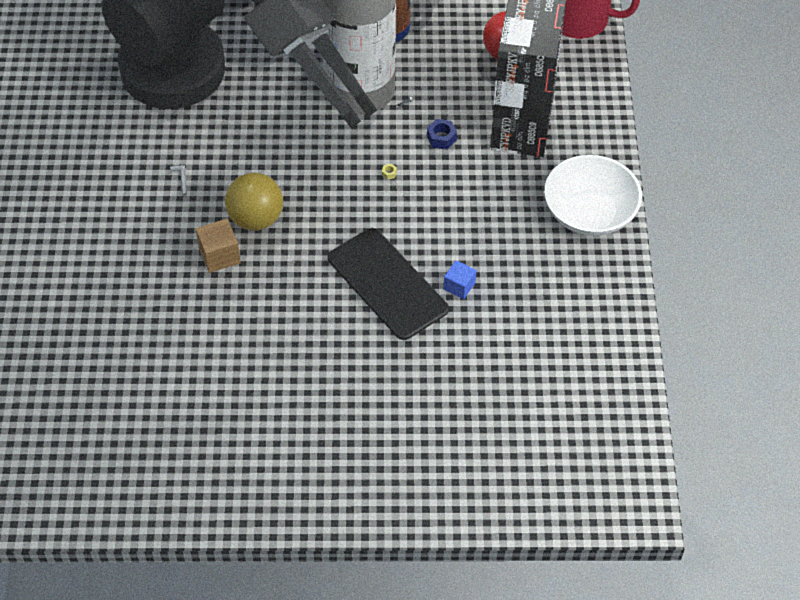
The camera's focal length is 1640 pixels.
The direct distance between pixel (389, 326) and the cube at (459, 279) works out to 0.10m.
In this image, the depth of pixel (630, 27) is roughly 3.02m.
Relative to the camera, the nut at (441, 140) sits at a depth of 1.96m.
From the lens, the phone at (388, 283) is about 1.85m away.
Pixel (396, 554) sits 1.69m from the camera.
Seen from the camera, the box at (526, 75) lies at a depth of 1.86m.
